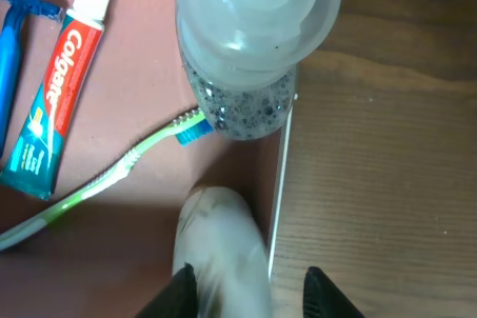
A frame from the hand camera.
The bottle located at (254, 24): how do the jaws need to move on all three axes to get there?
0.1 cm to the right; 6.9 cm up; 0.5 cm forward
my fingertips and the container located at (78, 279), less than 30 cm apart?
yes
